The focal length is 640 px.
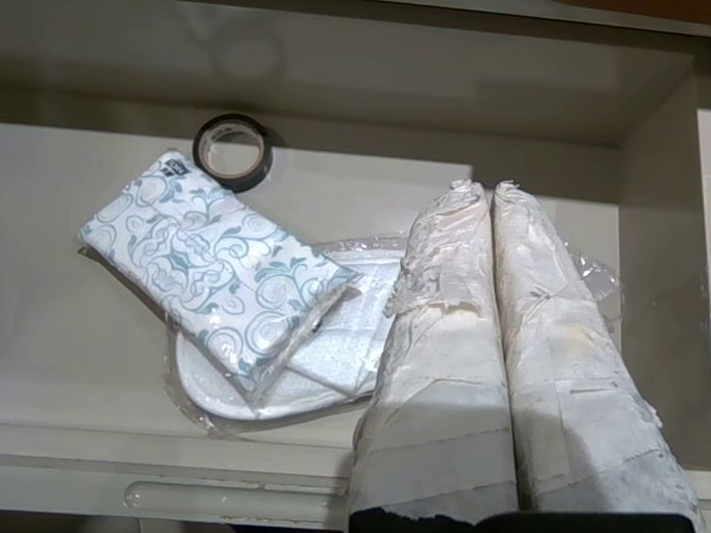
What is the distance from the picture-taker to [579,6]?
1.159 feet

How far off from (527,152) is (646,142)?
10.6cm

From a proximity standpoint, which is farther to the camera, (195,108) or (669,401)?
(195,108)

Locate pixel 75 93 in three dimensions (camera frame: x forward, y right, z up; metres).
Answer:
(0.575, -0.237, 0.149)

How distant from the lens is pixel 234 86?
0.522 meters

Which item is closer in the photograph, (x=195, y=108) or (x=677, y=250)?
(x=677, y=250)

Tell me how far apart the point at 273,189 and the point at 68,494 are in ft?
1.003

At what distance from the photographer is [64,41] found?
0.485 m

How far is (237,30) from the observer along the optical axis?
0.437 metres

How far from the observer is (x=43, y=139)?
57.1 centimetres

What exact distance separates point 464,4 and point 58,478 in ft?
1.069

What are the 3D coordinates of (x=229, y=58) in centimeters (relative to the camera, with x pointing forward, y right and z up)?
(47.7, -9.0, 15.3)

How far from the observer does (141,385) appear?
0.515 meters

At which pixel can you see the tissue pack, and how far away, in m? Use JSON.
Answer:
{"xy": [214, 267], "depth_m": 0.468}

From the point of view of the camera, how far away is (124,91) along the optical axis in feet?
1.830

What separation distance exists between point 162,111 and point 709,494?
1.664 feet

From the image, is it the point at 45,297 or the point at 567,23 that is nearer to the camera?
the point at 567,23

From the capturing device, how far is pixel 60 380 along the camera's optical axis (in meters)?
0.519
